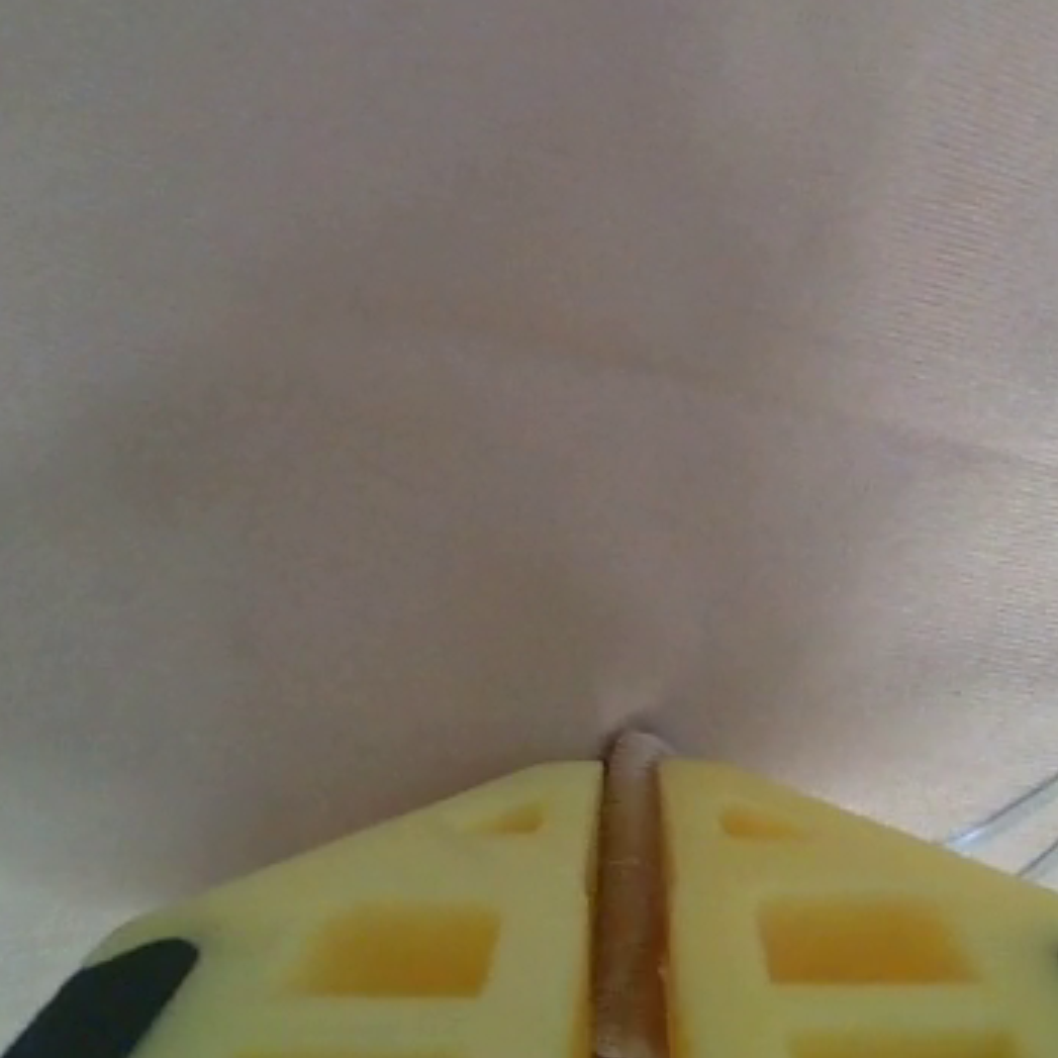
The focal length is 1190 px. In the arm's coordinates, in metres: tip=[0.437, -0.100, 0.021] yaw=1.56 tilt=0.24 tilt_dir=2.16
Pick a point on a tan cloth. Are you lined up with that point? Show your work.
Tan cloth: pixel (392, 225)
Where the gripper would land: (623, 812)
Offset right in the picture ≈ -0.016 m
Offset up in the picture ≈ 0.048 m
Picture right, in the arm's axes = (cos(yaw), sin(yaw)) = (cos(1.56), sin(1.56)) = (0.011, 1.000)
Picture up, in the arm's axes = (-sin(yaw), cos(yaw)) = (-1.000, 0.011)
Move = offset right * picture right + offset up * picture up = -0.016 * (0.011, 1.000) + 0.048 * (-1.000, 0.011) = (-0.048, -0.015) m
New position = tip + move = (0.437, -0.100) + (-0.048, -0.015) = (0.389, -0.115) m
Distance to move = sqrt((-0.048)^2 + (-0.015)^2) = 0.050 m
Lined up (within 0.02 m)? 0.050 >= 0.02, so no
